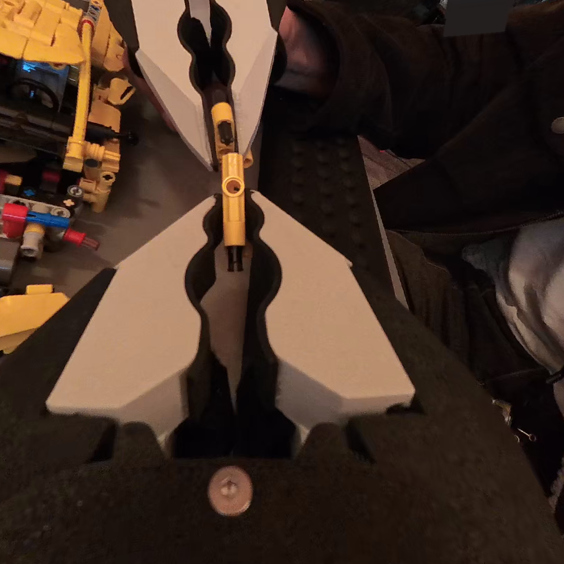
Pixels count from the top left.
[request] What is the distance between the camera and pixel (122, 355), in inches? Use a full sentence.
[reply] Pixel (122, 355) has a depth from the camera of 3 in.
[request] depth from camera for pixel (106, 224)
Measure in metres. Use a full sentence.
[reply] Pixel (106, 224) has a depth from the camera of 0.19 m.
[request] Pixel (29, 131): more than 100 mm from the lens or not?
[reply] yep
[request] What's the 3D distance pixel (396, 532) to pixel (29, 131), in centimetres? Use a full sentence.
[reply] The distance of pixel (396, 532) from pixel (29, 131) is about 18 cm.
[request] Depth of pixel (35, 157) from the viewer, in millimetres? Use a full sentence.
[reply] From the lens, pixel (35, 157) is about 139 mm away.
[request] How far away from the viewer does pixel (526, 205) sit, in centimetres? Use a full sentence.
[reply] The distance between the lens and pixel (526, 205) is 35 cm.
